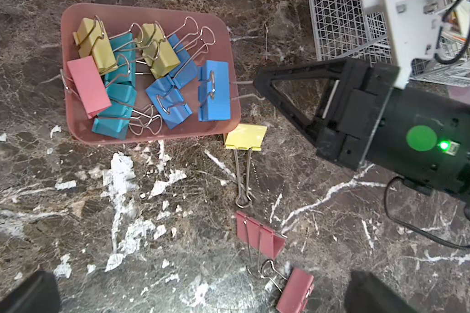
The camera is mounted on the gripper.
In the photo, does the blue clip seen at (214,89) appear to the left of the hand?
No.
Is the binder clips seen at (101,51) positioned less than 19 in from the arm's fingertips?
Yes.
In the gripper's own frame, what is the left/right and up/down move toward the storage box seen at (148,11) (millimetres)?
57 mm left, then 32 mm up.
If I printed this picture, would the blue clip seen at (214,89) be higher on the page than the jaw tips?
Yes.
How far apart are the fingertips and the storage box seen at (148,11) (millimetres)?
280 mm.
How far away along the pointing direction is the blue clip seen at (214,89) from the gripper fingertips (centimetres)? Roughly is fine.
24 cm.
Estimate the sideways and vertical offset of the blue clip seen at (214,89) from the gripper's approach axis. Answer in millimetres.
14 mm right, then 39 mm down.
